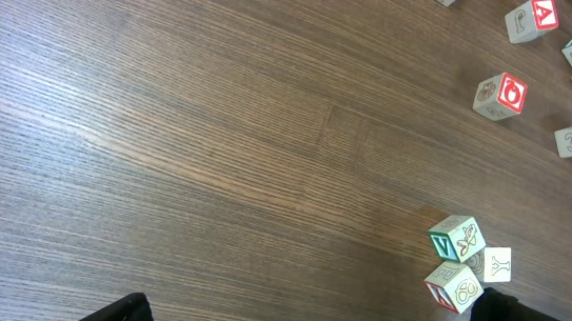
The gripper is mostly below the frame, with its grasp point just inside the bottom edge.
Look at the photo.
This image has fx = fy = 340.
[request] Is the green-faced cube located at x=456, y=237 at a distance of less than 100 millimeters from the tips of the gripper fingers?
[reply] No.
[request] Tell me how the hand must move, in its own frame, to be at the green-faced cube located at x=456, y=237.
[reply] Right by 116 millimeters, down by 87 millimeters, forward by 167 millimeters.
